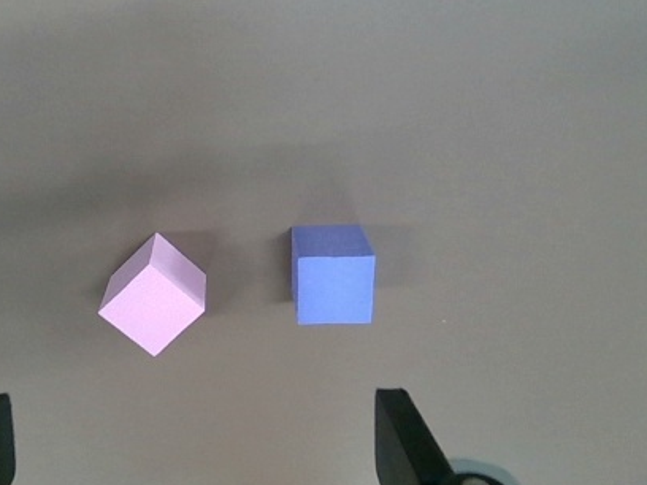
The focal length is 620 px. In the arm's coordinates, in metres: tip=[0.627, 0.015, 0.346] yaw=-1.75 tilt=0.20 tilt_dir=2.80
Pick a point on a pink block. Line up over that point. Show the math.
Pink block: pixel (156, 290)
Spot straight below the gripper: (230, 120)
Offset right in the image ~ -0.058 m
Offset up in the image ~ -0.121 m
Image right, in the arm's axes = (cos(yaw), sin(yaw)) = (cos(-1.75), sin(-1.75)) = (-0.178, -0.984)
Image up, in the arm's axes = (-sin(yaw), cos(yaw)) = (0.984, -0.178)
Move = offset right * image right + offset up * image up = -0.058 * (-0.178, -0.984) + (-0.121) * (0.984, -0.178) = (-0.109, 0.079) m
New position = tip + move = (0.627, 0.015) + (-0.109, 0.079) = (0.518, 0.094) m
Distance to move = sqrt((-0.109)**2 + 0.079**2) = 0.135 m
Lined up before moving (within 0.02 m)? 0.135 >= 0.02, so no
